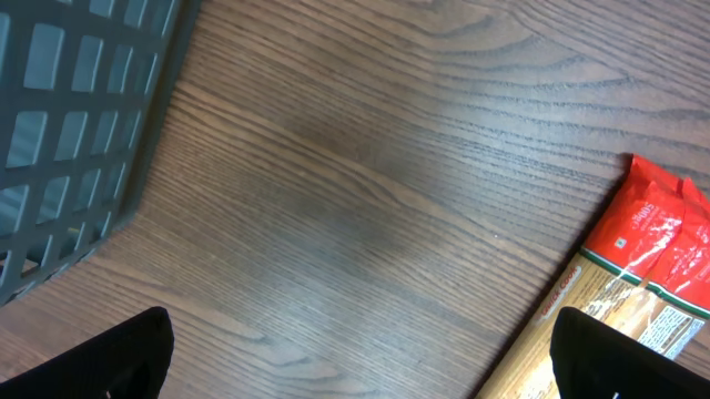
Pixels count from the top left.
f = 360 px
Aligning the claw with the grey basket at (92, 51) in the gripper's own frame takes 122 mm to the left and 62 mm up.
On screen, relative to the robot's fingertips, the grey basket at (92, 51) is higher.
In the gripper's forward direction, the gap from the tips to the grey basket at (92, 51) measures 107 mm.
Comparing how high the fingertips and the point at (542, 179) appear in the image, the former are lower.
